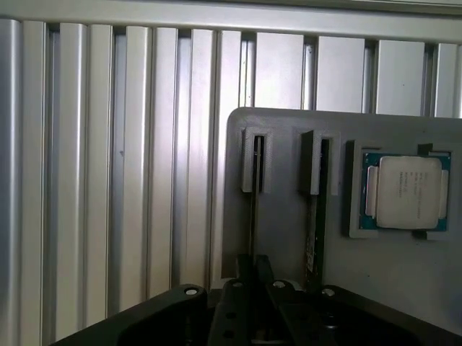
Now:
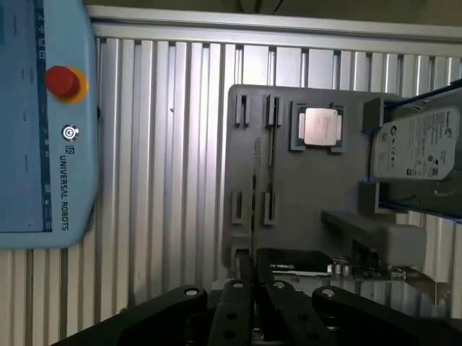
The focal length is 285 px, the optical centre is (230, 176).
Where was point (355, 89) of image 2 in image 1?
[461, 114]
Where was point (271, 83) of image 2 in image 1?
[307, 104]
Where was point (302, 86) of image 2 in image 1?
[364, 109]
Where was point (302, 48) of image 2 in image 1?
[366, 39]
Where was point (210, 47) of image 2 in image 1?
[193, 35]
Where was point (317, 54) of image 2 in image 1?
[395, 49]
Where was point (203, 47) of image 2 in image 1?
[180, 35]
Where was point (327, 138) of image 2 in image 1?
[420, 214]
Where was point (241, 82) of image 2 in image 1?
[252, 102]
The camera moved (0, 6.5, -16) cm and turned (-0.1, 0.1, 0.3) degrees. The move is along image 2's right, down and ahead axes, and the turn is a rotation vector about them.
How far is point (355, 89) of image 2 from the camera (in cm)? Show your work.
Same point in image 1: (461, 114)
Lens distortion: small
Without the rotation = (461, 114) rotated by (0.1, -0.1, -0.3) degrees = (460, 112)
Shift in x = 460 - 355 = 105 px
Pixels from centre = 460 - 230 = 230 px
Depth = (focal length · move right - pixels from centre · move ahead) / shift = (285 · 0 - 230 · (-16)) / 105 = (0 - (-3680)) / 105 = 3680 / 105 = 35.0 cm
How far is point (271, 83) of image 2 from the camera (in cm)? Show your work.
Same point in image 1: (307, 104)
Lens distortion: small
Without the rotation = (307, 104) rotated by (0.1, -0.1, -0.3) degrees = (306, 103)
Shift in x = 306 - 271 = 35 px
Pixels from centre = 306 - 230 = 76 px
Depth = (focal length · move right - pixels from centre · move ahead) / shift = (285 · 0 - 76 · (-16)) / 35 = (0 - (-1216)) / 35 = 1216 / 35 = 34.7 cm
